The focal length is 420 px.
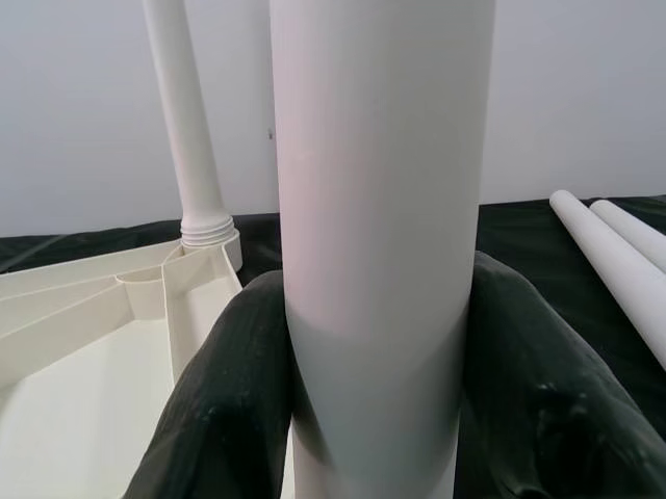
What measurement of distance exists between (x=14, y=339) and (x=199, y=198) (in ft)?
0.700

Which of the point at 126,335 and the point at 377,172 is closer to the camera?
the point at 377,172

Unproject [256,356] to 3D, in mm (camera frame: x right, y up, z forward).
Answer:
(-11, -17, 62)

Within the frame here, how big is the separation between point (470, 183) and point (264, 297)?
39 mm

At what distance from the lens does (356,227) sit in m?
0.062

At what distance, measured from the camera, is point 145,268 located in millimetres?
416

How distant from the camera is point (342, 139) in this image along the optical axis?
0.060 m

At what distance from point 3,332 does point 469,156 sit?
41.1 cm

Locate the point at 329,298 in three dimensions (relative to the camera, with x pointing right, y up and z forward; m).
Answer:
(-0.001, -0.009, 0.066)

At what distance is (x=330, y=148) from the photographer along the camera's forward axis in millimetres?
61

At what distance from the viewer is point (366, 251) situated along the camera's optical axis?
6.3cm

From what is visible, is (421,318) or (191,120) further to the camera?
(191,120)

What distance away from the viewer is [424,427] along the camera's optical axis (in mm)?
73

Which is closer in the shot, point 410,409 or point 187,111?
point 410,409

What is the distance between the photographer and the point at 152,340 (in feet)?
1.217

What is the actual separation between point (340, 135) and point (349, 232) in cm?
1.4

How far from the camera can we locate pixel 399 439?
0.234 feet

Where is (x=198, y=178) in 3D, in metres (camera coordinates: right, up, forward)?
(-0.148, 0.072, 0.462)

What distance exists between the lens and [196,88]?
0.433 meters

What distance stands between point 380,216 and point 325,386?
3.0 cm
